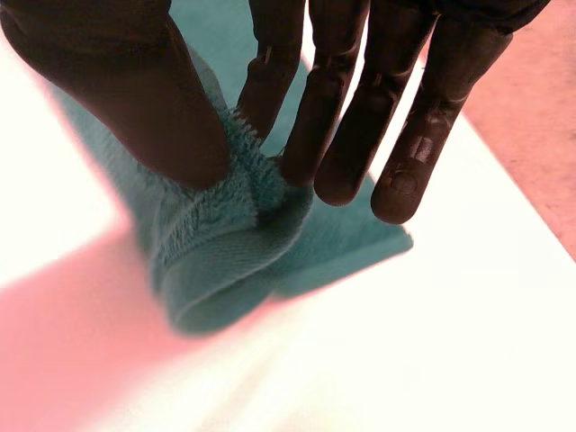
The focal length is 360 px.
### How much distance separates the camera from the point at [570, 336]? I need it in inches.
The camera is 18.5 in from the point at [570, 336].

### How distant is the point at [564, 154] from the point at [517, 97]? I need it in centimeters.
11.6 cm

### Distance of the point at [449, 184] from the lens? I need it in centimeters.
Looks like 50.0 cm.

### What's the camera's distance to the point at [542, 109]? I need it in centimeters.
Somewhere near 54.9 cm.

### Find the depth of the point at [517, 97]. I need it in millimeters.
The camera is 563 mm from the point at [517, 97].

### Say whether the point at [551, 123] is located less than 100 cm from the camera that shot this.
yes

